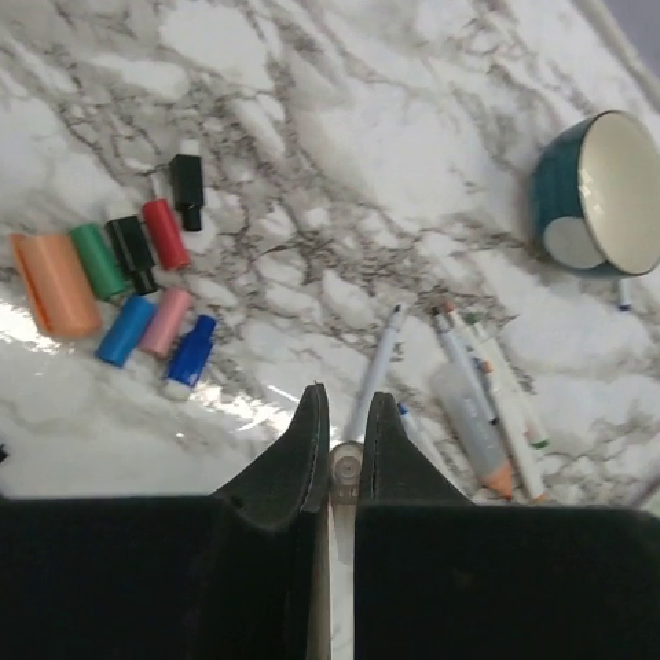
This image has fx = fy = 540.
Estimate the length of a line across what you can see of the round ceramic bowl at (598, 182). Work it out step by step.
True size ≈ 10.6 cm
Edge pixels: (600, 114), (600, 275)
Size in the image = 275 − 114 = 161 px
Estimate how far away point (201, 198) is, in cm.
24.6
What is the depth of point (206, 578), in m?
0.036
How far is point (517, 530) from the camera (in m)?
0.032
